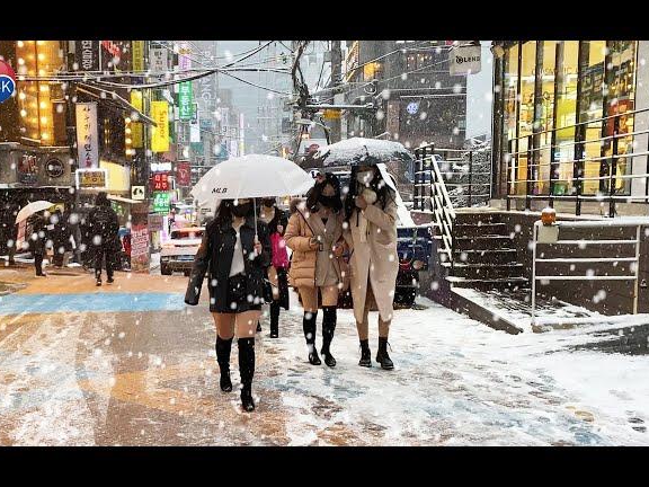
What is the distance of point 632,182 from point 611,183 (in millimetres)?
2186

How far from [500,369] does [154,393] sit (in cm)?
399

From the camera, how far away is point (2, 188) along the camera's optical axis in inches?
917

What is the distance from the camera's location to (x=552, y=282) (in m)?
10.5

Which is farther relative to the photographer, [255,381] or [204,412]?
[255,381]

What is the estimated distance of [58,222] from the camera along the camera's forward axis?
17690 mm

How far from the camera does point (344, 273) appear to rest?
7000 mm

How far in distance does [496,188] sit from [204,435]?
13698mm

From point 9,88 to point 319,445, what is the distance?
47.7 feet

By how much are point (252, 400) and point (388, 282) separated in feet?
7.27

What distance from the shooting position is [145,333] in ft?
29.9

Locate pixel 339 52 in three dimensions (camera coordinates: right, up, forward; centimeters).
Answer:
(94, 1183, 3616)

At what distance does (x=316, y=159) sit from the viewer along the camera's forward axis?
24.0ft

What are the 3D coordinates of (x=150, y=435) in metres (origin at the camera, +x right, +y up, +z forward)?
(-1.46, -1.61, 4.84)

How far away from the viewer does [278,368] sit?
7.04 metres

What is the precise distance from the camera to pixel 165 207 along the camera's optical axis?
43452 millimetres

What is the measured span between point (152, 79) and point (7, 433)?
3806 cm

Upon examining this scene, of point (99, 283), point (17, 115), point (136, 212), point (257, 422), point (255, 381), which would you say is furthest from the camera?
point (136, 212)

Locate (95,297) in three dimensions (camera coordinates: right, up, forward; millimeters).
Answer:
(-5101, -1191, 12861)

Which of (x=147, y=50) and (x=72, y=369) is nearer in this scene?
(x=72, y=369)

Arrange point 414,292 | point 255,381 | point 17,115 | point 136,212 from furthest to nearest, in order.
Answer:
1. point 136,212
2. point 17,115
3. point 414,292
4. point 255,381

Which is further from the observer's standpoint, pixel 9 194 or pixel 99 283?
pixel 9 194

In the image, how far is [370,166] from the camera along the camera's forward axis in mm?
6928
